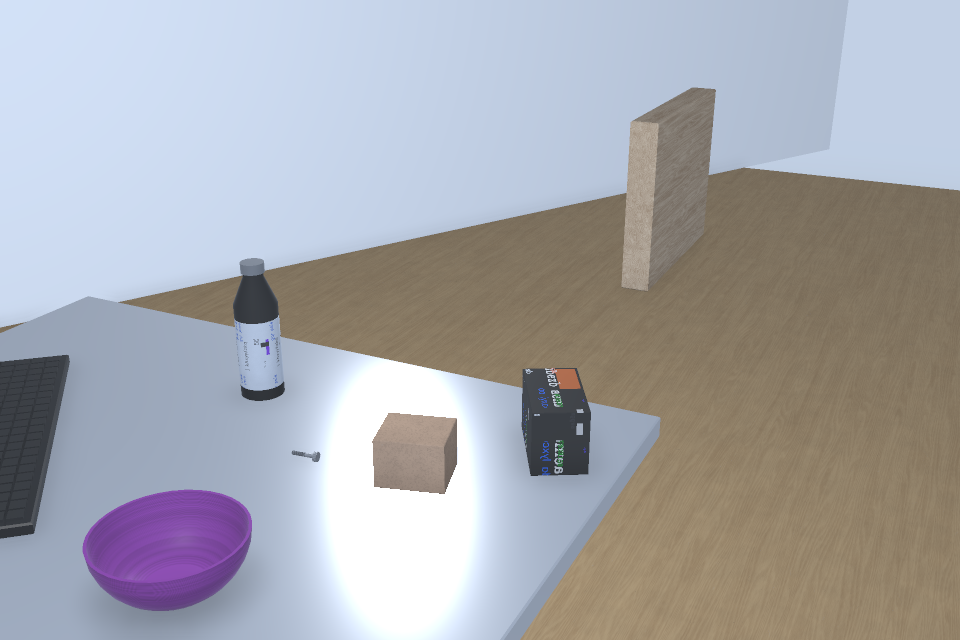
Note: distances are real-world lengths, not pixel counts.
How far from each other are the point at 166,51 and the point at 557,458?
2722 mm

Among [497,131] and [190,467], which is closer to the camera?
[190,467]

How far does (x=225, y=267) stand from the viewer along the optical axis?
3.758 meters

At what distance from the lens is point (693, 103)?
148.88 inches

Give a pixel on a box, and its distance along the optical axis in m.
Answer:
[415, 453], 1.099 m

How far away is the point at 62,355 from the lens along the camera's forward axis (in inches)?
55.82

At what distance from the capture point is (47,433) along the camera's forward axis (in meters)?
1.210

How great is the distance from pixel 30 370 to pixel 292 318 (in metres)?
2.053

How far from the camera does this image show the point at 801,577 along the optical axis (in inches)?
83.02

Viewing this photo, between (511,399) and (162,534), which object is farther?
(511,399)

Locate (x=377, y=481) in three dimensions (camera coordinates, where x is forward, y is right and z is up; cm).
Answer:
(112.1, -11.2, -17.6)

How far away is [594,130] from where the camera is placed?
4644 millimetres

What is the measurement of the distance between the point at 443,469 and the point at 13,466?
476 millimetres

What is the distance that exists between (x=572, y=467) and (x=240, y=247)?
283.5 centimetres

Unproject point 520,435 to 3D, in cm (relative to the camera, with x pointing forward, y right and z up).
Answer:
(123.5, 4.9, -13.9)

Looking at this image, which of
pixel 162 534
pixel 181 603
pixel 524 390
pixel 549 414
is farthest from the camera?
pixel 524 390

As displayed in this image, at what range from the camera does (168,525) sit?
1.006 metres

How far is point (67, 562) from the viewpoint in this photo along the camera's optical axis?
998 mm
